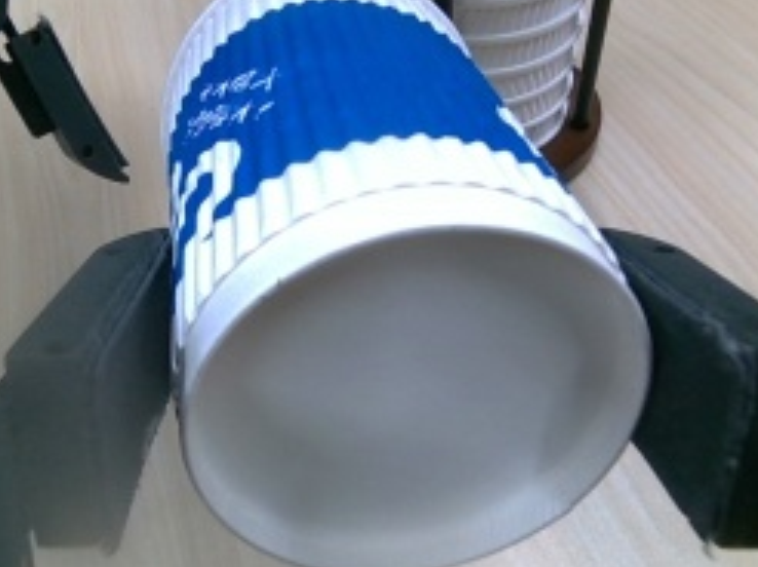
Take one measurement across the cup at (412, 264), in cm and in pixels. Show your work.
Real span ≈ 4.9 cm
Opposite edges: (173, 274), (613, 256)
Span in pixels = √((613 - 173)² + (274 - 256)²) = 440 px
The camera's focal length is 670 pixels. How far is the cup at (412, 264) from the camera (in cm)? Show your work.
Distance = focal length · real span / span in pixels = 670 · 4.9 / 440 = 7.5 cm
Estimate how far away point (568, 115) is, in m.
0.291
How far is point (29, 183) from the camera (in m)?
0.340
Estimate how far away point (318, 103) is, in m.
0.081
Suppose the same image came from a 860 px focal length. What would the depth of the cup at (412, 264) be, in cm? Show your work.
Distance = focal length · real span / span in pixels = 860 · 4.9 / 440 = 9.6 cm
